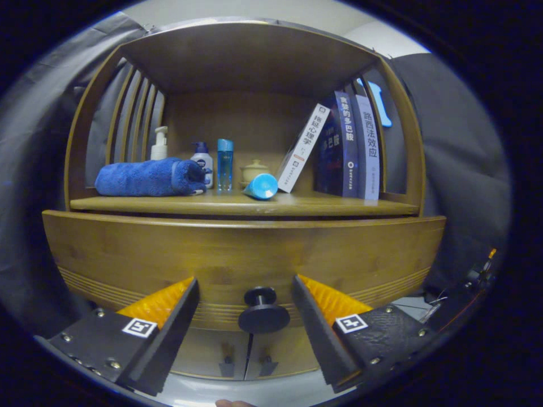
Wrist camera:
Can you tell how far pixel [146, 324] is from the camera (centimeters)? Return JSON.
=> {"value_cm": 5.4}
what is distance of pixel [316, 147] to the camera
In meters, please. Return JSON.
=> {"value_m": 0.508}
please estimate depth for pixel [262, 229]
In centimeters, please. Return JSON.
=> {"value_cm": 14.4}
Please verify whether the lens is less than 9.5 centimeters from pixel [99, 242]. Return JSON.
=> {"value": false}
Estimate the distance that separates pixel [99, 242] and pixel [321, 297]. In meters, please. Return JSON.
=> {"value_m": 0.208}
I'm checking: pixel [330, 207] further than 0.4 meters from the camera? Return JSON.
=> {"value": false}
